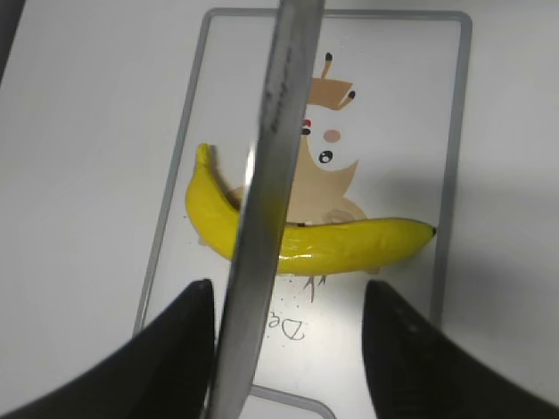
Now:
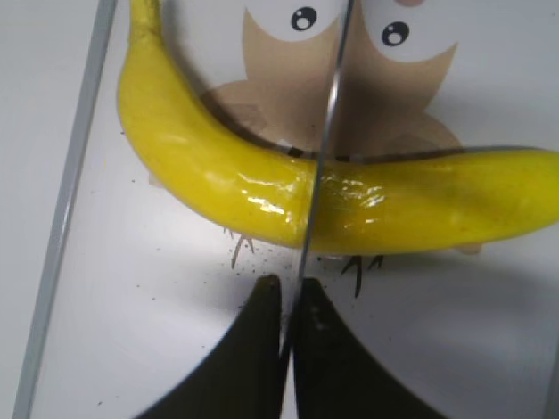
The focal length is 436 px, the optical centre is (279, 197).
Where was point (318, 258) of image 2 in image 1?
[290, 281]
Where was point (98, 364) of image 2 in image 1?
hidden
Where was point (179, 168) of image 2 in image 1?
[212, 230]
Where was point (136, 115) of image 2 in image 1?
[193, 206]
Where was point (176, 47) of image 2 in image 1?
[213, 170]
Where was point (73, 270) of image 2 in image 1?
[158, 292]
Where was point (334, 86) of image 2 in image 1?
[295, 185]
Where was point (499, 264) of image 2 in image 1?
[390, 279]
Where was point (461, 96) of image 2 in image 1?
[363, 188]
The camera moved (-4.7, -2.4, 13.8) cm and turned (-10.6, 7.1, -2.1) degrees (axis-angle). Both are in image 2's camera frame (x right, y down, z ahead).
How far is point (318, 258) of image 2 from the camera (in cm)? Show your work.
Match in image 1: (290, 281)
Lens distortion: small
Without the rotation = (290, 281) rotated by (10.6, -7.1, 2.1) degrees = (234, 199)
Disparity in x = 234 − 318 = -84 px
Pixels from centre = 234 − 279 = -45 px
Depth = (focal length × move right − pixels from centre × move ahead) ÷ disparity = (436 × (-4.7) − (-45) × 13.8) ÷ (-84) = (-2049.2 − (-621)) ÷ (-84) = -1428.2 ÷ (-84) = 17.0 cm
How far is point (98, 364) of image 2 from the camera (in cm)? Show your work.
Match in image 1: hidden, so can't triangulate
Estimated depth ≈ 18.1 cm
